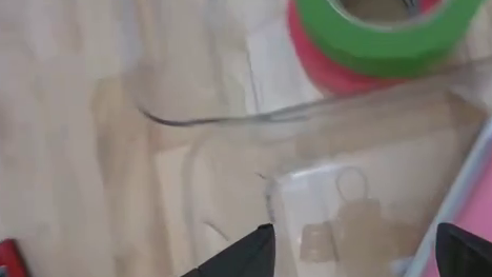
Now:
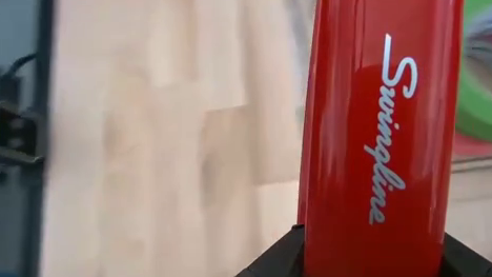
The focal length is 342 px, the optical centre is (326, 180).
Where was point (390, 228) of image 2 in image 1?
moved
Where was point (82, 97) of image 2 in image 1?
out of view
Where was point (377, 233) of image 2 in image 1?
moved
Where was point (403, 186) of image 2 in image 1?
moved
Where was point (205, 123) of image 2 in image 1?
[96, 93]
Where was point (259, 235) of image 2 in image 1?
[161, 203]
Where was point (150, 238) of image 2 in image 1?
[55, 218]
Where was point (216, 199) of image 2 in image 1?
[115, 171]
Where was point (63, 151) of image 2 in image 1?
out of view
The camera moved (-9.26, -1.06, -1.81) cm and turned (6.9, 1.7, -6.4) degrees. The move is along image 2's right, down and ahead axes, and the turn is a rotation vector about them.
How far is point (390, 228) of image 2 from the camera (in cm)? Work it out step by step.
In image 1: it moved, so can't triangulate
Depth by eye ≈ 6.9 cm
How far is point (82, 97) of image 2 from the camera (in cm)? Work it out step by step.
In image 1: out of view, so can't triangulate
Depth by eye ≈ 33.3 cm
